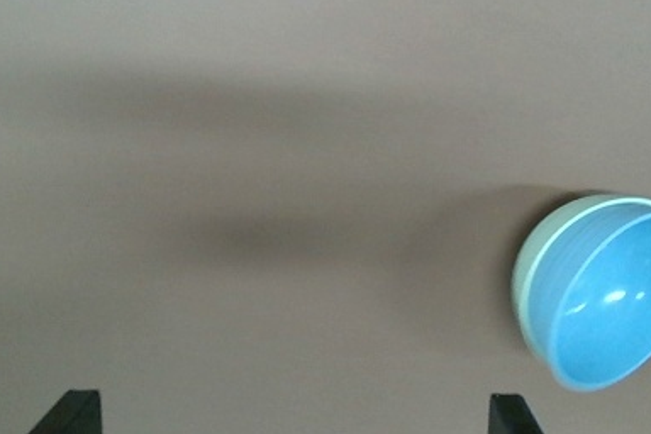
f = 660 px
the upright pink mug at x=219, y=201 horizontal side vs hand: not visible
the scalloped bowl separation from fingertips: not found
